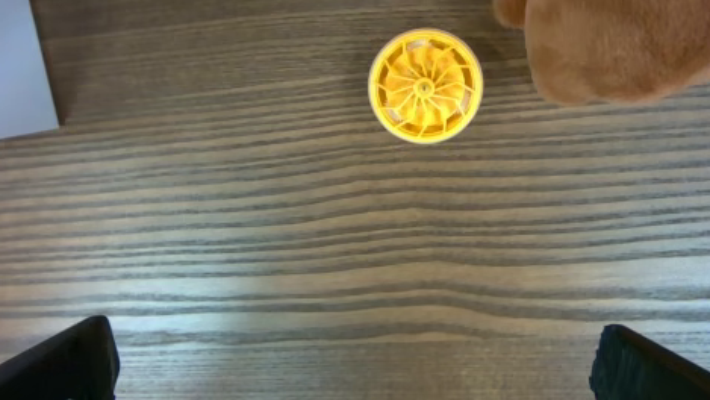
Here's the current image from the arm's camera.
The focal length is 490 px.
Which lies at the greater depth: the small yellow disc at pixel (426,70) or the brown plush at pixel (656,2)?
The small yellow disc.
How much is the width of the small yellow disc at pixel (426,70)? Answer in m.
Approx. 0.051 m.
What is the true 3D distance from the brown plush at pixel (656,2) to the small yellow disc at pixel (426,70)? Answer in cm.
Approx. 9.2 cm.
